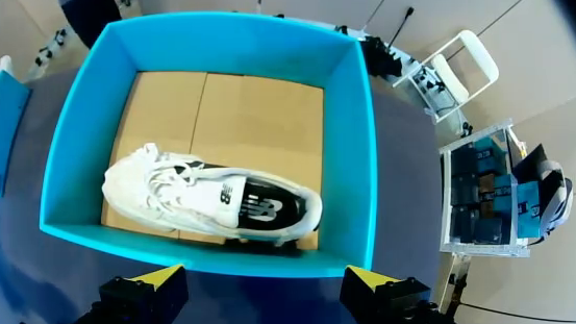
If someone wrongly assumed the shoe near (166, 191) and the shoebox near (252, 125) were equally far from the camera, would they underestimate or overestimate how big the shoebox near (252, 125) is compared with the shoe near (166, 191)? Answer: underestimate
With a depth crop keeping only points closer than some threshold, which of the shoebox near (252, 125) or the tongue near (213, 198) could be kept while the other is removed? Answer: the tongue
